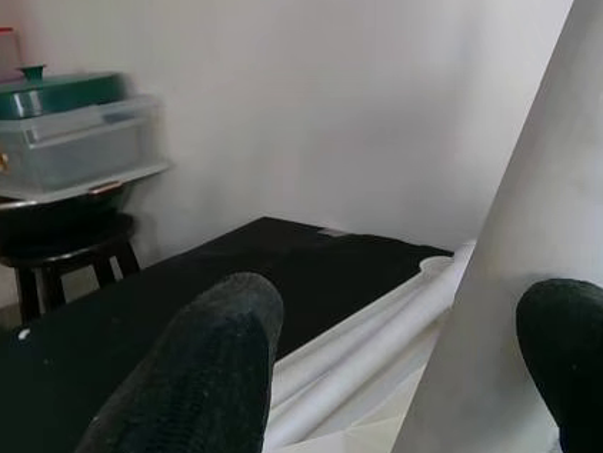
Q1. What's the distance to the leg near [577, 165] from the camera position?
A1. around 9.4 centimeters

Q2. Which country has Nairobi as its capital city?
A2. Nairobi is the capital of Kenya.

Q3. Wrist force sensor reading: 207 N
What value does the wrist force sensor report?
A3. The wrist force sensor reports 207 N.

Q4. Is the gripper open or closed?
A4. The gripper is open.

Q5. How far away does the point at [183, 436] sit from the point where this was shot?
A5. around 6.4 centimeters

Q6. Judging from the image, how far is the point at [183, 436] from the leg near [577, 165]?
A6. around 7.4 centimeters

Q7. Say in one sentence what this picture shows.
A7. Two dark gripper fingers reach over a black surface with long white rolls on it, next to a plain pale wall.

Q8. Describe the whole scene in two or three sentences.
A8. A black surface lies against a pale wall, with several white, roll-shaped items on its right side. On the left, a dark stool holds a stack that includes a clear plastic container and a green lidded item. Two dark gripper fingers appear in the foreground.

Q9. Find the real distance, not the image one, between the point at [247, 236] and the point at [325, 102].
A9. around 25.5 centimeters

